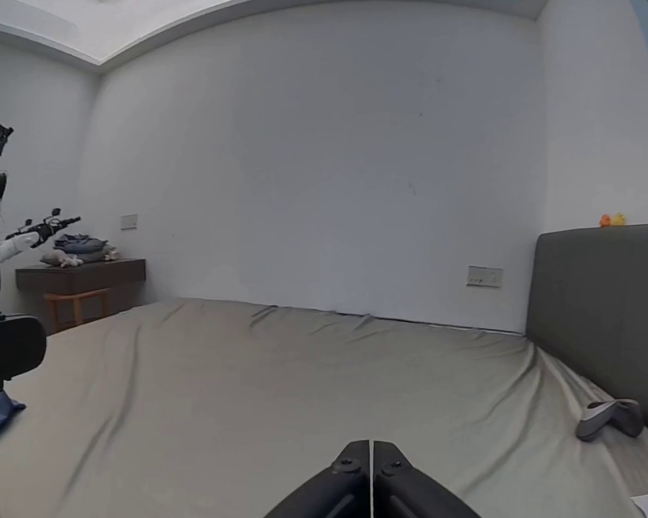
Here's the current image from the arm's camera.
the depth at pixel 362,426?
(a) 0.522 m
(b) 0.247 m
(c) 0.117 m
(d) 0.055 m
(a) 0.522 m
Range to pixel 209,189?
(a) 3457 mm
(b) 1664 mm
(b) 1664 mm
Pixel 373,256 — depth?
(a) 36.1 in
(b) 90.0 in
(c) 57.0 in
(c) 57.0 in
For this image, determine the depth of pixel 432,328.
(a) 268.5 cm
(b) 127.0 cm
(b) 127.0 cm
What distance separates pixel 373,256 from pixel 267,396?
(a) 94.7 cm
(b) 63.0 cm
(a) 94.7 cm
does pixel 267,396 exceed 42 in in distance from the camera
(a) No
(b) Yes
(a) No
